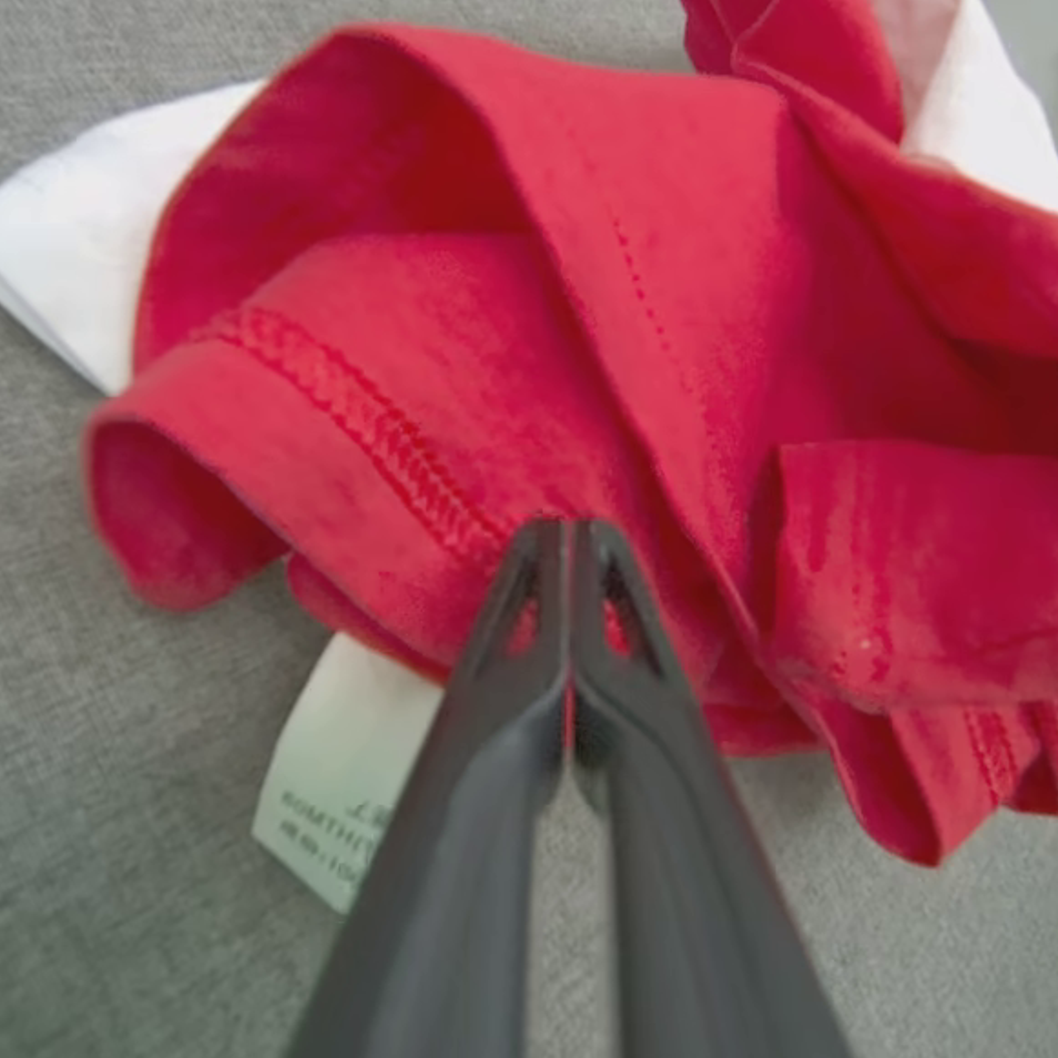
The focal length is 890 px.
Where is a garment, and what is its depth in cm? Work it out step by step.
Location: (762, 348)
Opposite edges: (470, 34), (891, 852)
Size in the image = √((891 - 470)² + (852 - 34)²) = 920 px
Actual size ≈ 13.3 cm
Distance from the camera = focal length × actual size / size in the image = 890 × 13.3 / 920 = 12.9 cm
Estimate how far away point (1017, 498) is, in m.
0.114
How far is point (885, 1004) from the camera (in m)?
0.172
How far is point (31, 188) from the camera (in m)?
0.127
